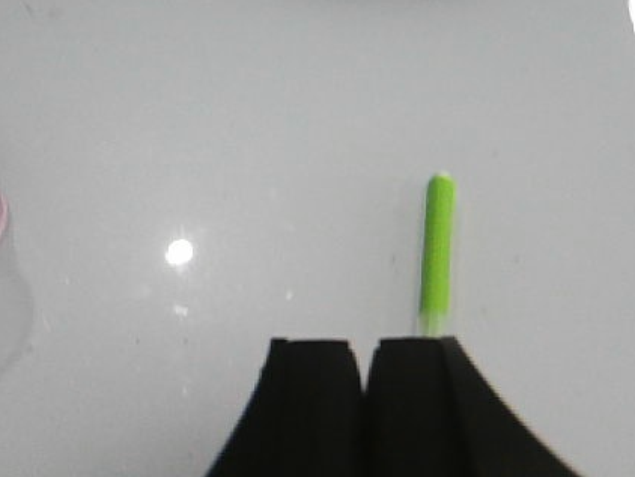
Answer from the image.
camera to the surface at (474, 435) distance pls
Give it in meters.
0.091 m
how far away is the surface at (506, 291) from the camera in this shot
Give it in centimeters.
40.7 cm
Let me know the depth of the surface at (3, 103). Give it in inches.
19.8 in
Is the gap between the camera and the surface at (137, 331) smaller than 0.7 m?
yes
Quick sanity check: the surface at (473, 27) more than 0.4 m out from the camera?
yes
